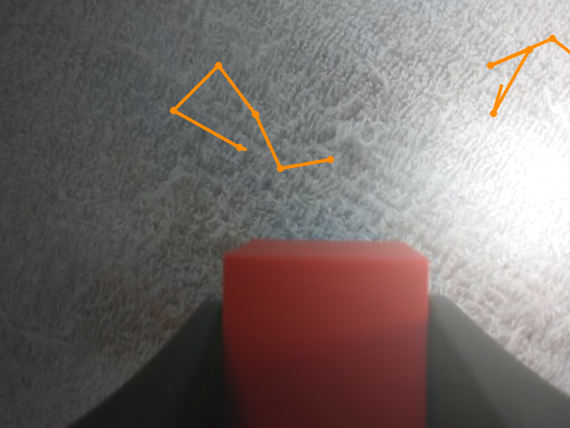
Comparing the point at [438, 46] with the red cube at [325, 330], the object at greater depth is the point at [438, 46].
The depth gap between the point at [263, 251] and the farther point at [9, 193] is 7 centimetres.
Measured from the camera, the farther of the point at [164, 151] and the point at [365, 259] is the point at [164, 151].
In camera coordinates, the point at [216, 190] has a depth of 19 centimetres.
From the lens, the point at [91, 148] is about 19 centimetres away.
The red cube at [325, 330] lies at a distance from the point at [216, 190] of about 9 centimetres.
